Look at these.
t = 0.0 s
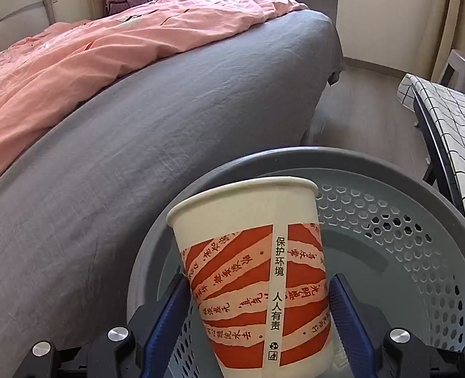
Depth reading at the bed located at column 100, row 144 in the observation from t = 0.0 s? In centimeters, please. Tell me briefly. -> I'd estimate 26 centimetres.
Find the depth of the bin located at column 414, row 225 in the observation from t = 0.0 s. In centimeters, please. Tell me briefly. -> 22 centimetres or so.
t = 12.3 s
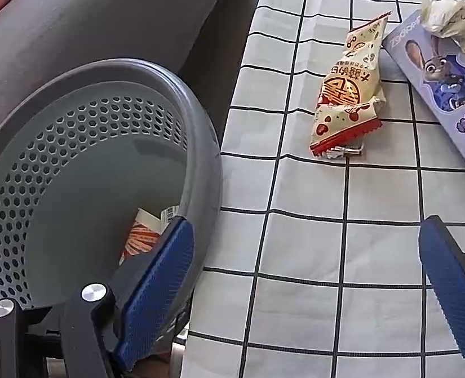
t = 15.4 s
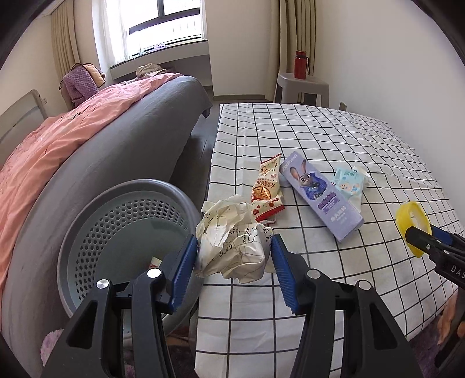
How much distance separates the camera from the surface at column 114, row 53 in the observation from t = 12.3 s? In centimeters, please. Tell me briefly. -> About 48 centimetres from the camera.
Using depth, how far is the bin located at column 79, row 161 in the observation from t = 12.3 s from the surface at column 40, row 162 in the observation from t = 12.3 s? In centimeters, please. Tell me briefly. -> ~5 centimetres
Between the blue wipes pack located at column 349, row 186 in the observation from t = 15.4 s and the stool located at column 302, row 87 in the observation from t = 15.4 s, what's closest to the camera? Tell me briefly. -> The blue wipes pack is closer.
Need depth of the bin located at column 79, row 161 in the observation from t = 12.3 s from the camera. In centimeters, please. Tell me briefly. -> Looks like 38 centimetres.
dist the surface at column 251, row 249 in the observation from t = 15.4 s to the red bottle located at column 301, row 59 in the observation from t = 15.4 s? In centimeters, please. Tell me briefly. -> The distance is about 112 centimetres.
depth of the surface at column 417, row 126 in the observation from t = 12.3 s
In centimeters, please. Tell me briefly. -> It's roughly 21 centimetres from the lens.
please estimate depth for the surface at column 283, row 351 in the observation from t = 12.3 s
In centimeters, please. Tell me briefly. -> Looks like 17 centimetres.
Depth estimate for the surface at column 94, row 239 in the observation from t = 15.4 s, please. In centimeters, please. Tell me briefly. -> Looks like 27 centimetres.
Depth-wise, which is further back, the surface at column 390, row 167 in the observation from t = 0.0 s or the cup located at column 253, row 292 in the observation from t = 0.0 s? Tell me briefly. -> The surface at column 390, row 167 in the observation from t = 0.0 s, by depth.
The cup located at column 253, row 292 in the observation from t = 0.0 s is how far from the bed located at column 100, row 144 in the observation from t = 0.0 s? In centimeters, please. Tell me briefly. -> ~23 centimetres
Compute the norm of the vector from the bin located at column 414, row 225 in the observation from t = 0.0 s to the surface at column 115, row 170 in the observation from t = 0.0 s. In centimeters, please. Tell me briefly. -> Around 28 centimetres, point to point.
